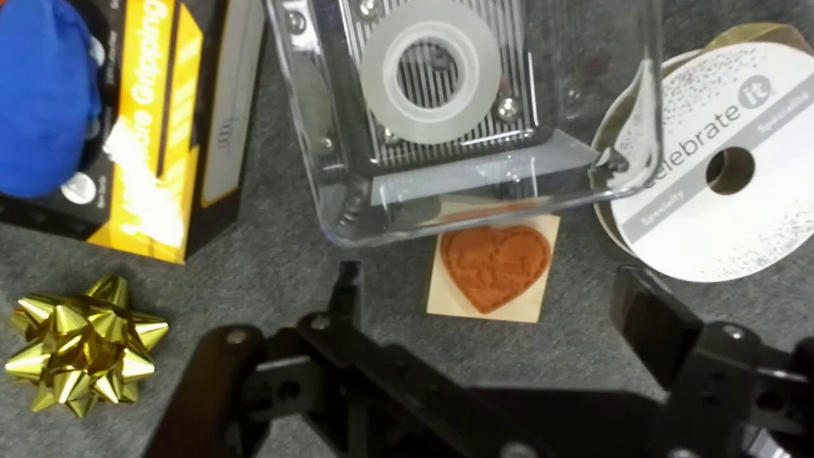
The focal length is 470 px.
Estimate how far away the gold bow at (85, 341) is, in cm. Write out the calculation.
Physical size ≈ 4.8 cm
Opposite edges: (74, 297), (99, 398)
Size in the image = √((99 − 74)² + (398 − 297)²) = 104 px
Distance = focal length × physical size / size in the image = 470 × 4.8 / 104 = 21.7 cm
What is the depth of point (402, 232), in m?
0.134
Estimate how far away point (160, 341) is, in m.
0.234
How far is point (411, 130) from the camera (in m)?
0.181
